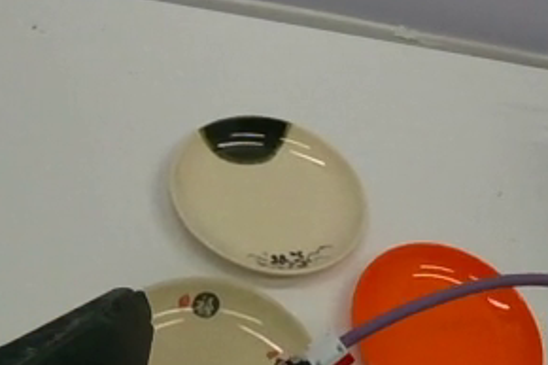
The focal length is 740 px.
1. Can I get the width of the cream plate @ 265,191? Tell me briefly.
The physical width of the cream plate @ 265,191 comes out to 0.148 m.
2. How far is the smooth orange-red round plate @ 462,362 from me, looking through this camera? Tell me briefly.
The smooth orange-red round plate @ 462,362 has a depth from the camera of 0.532 m.
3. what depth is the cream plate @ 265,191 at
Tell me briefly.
The z-distance from the camera to the cream plate @ 265,191 is 0.565 m.
